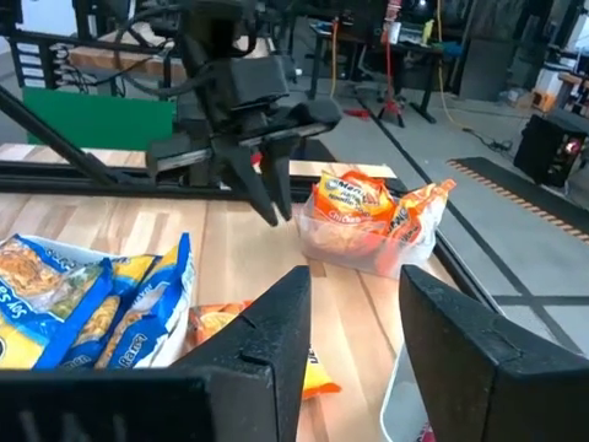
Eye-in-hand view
Query: The gripper needs to line up with the packet seen at <14, 313>; what side-to-side move does that take, in cm? Roughly is fine. Digits only. Use signs: + is right.
Result: -24
Query: In the end effector frame, what up/down move lines me up with the packet seen at <14, 313>, in cm? Roughly is fine. Digits only. Count down as positive.
Result: 11
Query: What is the depth gap between the gripper fingertips and the packet seen at <14, 313>, along the approach direction only, in cm? Roughly is fine. Digits only.
Result: 15
